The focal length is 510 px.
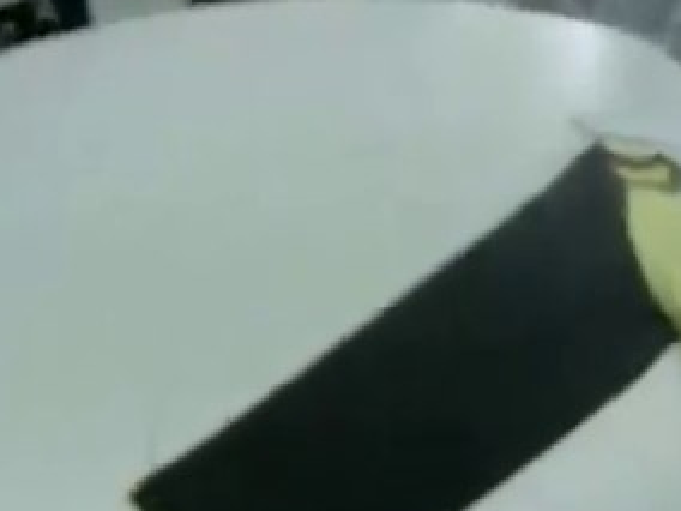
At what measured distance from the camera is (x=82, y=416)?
0.21 metres

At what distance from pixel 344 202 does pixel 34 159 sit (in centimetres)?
29.0

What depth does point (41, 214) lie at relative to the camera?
342 millimetres

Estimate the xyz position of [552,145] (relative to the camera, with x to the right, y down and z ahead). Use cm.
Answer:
(21.7, -11.8, 47.8)

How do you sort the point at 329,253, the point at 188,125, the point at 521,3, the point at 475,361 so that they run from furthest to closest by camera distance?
the point at 521,3
the point at 188,125
the point at 329,253
the point at 475,361

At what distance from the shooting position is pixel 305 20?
0.77 m

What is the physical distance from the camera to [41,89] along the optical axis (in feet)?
1.84

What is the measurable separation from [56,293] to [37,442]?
0.11 metres

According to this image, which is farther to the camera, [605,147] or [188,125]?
[605,147]

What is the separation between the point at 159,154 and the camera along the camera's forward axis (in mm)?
408

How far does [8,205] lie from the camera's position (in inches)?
13.88

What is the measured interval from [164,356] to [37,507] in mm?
101

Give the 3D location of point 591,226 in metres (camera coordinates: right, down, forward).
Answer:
(0.199, -0.032, 0.370)

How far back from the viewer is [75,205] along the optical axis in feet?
1.15

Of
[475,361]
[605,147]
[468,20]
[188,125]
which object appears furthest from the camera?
[468,20]

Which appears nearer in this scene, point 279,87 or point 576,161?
point 576,161

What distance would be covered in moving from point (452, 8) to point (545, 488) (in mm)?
963

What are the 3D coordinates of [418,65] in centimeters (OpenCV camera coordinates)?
(10.7, -24.0, 61.2)

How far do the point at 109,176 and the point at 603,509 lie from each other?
40.6 centimetres

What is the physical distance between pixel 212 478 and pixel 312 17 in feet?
2.50

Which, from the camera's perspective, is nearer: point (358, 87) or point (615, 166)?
point (615, 166)

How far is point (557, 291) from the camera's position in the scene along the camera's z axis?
0.31 meters

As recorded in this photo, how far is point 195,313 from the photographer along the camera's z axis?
0.27 m
